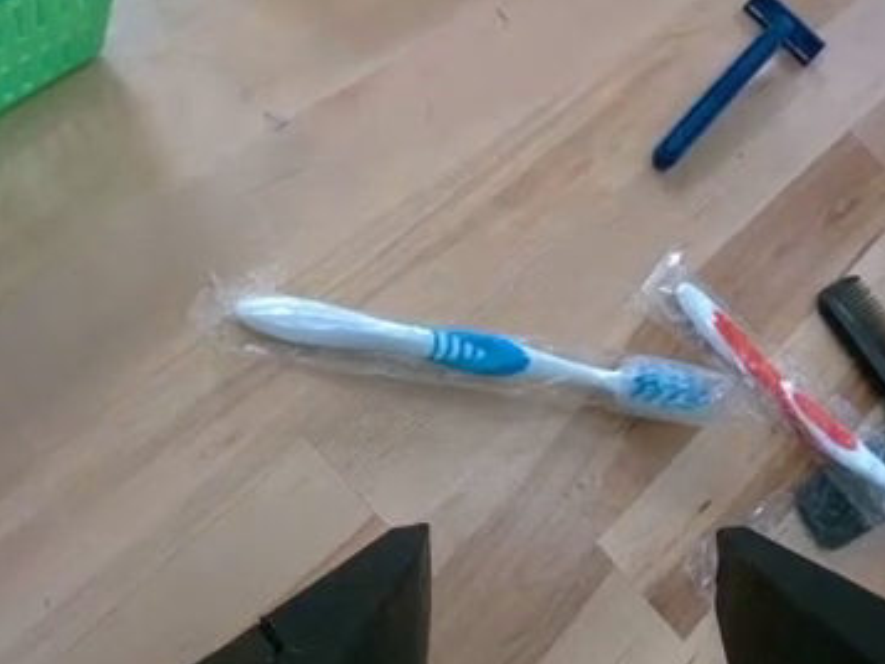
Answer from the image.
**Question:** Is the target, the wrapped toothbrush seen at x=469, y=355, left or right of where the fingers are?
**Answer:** left

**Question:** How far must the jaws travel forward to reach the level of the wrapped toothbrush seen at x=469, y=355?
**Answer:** approximately 6.2in

